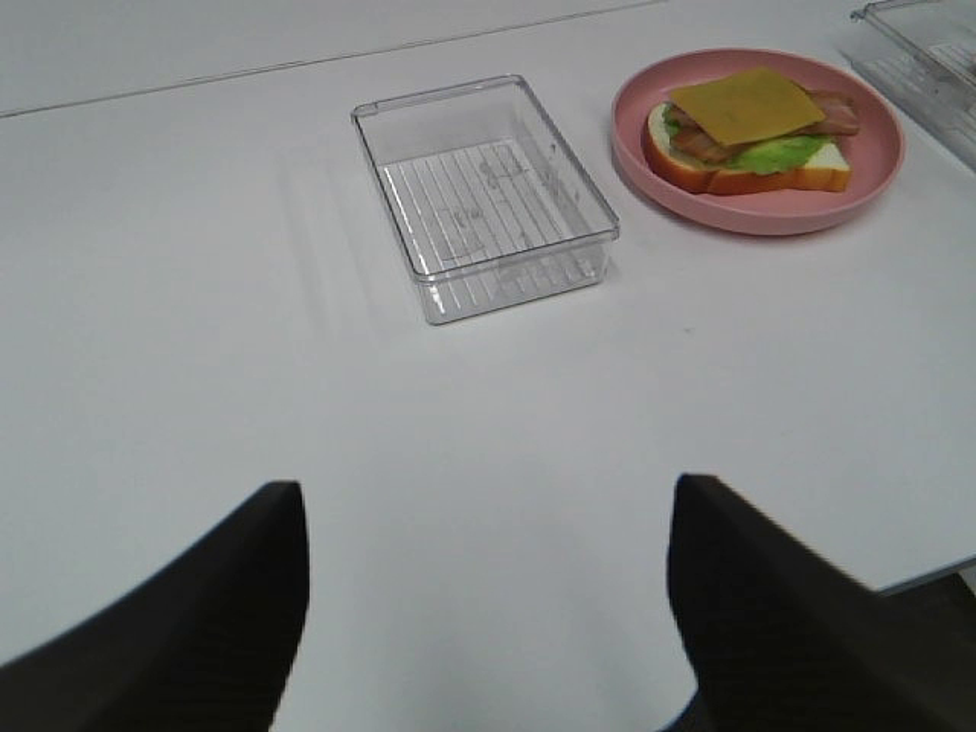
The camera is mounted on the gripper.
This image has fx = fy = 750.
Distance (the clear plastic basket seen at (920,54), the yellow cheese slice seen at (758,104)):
5.6 in
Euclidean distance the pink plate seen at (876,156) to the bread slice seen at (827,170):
1.9 in
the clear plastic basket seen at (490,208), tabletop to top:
1.8 in
